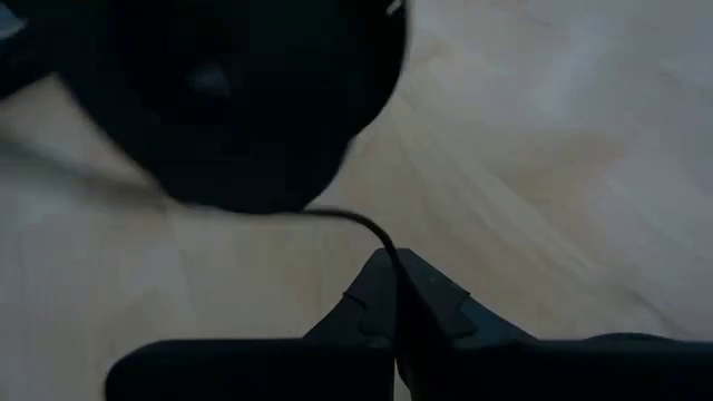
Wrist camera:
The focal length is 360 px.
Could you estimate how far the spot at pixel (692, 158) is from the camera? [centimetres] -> roughly 12.7 centimetres
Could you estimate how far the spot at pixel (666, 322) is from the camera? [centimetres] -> roughly 10.2 centimetres
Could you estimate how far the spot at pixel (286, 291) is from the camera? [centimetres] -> roughly 13.9 centimetres
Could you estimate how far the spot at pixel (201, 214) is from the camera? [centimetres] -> roughly 17.4 centimetres
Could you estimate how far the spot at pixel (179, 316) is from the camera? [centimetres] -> roughly 14.5 centimetres
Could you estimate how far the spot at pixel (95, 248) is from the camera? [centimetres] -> roughly 18.0 centimetres
